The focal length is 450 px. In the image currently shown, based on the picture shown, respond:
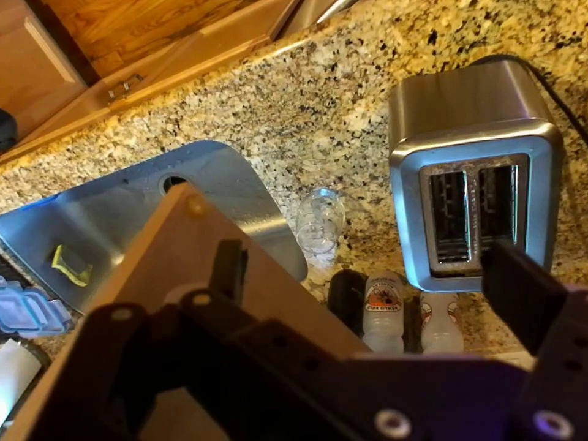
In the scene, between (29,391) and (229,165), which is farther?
(29,391)

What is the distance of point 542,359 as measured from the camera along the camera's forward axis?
0.088 metres

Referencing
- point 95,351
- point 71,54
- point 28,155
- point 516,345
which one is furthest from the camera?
point 71,54

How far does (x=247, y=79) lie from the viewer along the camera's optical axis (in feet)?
2.365

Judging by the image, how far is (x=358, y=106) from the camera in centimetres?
71.4

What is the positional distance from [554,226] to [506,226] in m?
0.054

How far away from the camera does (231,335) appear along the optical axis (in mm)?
95

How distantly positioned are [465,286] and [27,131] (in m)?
1.447

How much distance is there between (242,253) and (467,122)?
45.4 cm

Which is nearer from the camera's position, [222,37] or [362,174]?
[362,174]

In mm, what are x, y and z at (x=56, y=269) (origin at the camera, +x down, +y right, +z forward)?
(138, -665, 1237)

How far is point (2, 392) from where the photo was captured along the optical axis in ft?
4.138

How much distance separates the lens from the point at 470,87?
0.596 metres

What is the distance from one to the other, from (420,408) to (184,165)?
1.164 meters

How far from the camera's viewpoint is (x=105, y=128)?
837mm

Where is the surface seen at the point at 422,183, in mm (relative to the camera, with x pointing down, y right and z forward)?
(-45, 157, 553)

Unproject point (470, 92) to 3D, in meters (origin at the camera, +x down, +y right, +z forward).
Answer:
(-0.164, 0.226, 0.583)

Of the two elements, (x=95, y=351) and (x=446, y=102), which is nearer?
(x=95, y=351)

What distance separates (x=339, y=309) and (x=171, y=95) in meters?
0.497

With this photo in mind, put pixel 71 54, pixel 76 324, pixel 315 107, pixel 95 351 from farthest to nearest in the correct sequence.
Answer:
pixel 71 54, pixel 76 324, pixel 315 107, pixel 95 351

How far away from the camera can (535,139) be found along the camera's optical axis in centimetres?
48.7

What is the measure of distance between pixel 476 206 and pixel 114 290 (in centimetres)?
50.5

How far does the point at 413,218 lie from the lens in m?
0.580
